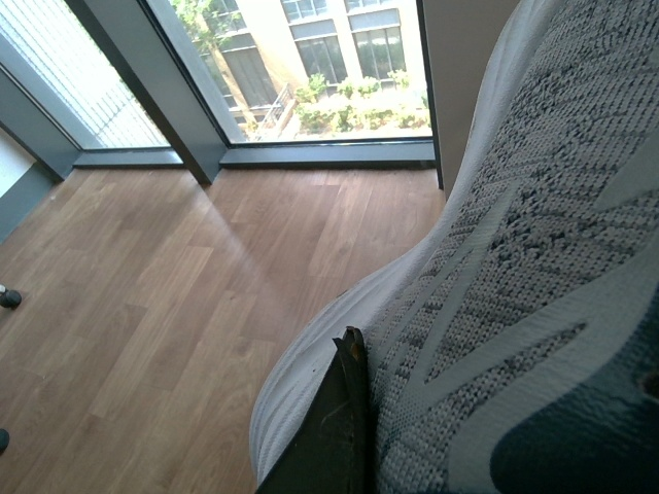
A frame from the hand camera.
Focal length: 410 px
the grey knit sneaker at [515, 258] depth estimate	6.9 cm.
camera depth of point [488, 240]	7.6 cm.
point [526, 140] depth (from camera)	8.9 cm.
